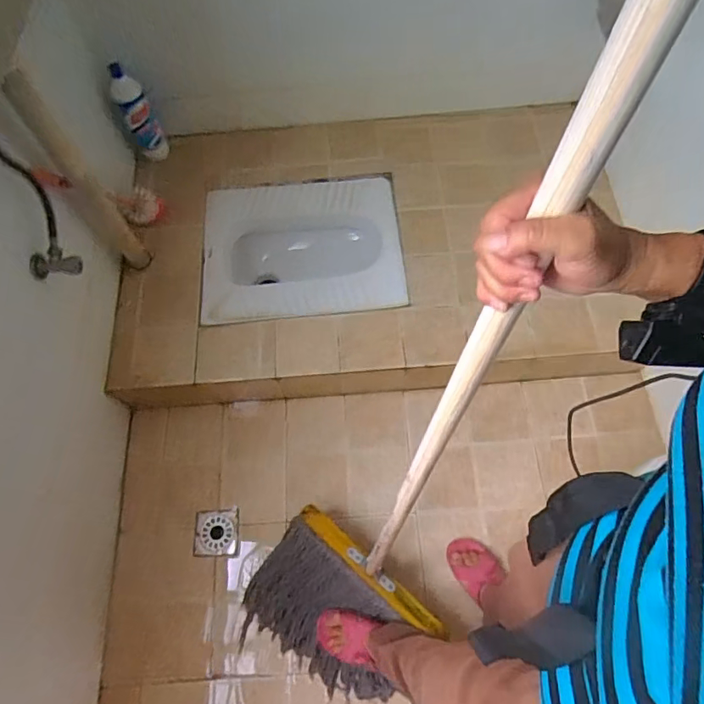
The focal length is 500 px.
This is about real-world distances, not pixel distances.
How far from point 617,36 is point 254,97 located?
4.308 ft

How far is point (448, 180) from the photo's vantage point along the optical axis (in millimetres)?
1349

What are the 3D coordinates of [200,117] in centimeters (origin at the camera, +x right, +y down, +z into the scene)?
(-43.7, -67.7, 143.8)

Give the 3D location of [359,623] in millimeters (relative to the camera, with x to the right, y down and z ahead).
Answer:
(14, 536, 981)

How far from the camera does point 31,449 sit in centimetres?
99.2

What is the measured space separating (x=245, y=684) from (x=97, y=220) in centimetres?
103.9

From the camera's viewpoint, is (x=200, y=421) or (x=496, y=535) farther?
(x=200, y=421)

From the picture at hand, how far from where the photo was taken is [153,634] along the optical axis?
105.3 centimetres

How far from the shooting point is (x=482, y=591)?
1.00 meters

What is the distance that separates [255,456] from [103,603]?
43.6 centimetres

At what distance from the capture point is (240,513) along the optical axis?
117.2 centimetres

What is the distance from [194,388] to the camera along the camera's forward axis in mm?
1152

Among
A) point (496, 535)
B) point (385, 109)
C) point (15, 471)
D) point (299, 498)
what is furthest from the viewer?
point (385, 109)

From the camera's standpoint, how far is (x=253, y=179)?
1363mm

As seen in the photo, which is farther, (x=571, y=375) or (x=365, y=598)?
(x=571, y=375)

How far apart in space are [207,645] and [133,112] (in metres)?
1.22

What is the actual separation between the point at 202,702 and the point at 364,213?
121.7cm

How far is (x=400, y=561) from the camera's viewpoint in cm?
107.2

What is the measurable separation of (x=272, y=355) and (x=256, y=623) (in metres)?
0.58

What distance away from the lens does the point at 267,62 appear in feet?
4.01

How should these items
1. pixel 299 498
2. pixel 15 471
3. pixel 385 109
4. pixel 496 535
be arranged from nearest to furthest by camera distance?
pixel 15 471 → pixel 496 535 → pixel 299 498 → pixel 385 109

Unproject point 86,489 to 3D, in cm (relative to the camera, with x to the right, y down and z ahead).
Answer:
(-56.6, 29.4, 106.3)

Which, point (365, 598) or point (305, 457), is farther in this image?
point (305, 457)
